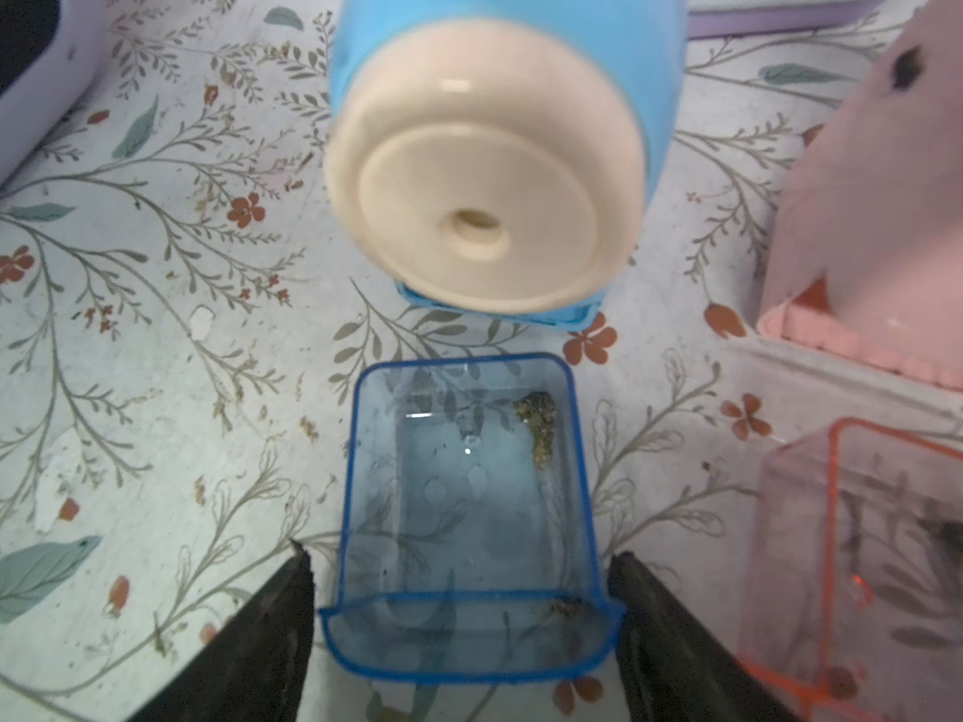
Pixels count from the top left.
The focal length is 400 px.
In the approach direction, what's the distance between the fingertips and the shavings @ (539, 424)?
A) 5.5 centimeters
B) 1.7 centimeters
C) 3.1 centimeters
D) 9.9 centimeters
C)
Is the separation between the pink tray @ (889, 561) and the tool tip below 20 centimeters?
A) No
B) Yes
B)
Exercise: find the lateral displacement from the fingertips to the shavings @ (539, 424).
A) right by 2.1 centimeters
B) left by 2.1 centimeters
A)
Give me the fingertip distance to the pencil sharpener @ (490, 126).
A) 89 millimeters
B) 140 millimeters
A)
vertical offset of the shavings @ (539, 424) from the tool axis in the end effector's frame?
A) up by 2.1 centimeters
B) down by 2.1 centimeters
A)
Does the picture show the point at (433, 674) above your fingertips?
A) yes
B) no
B)
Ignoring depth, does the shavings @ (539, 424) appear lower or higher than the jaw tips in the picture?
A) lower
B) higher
B)
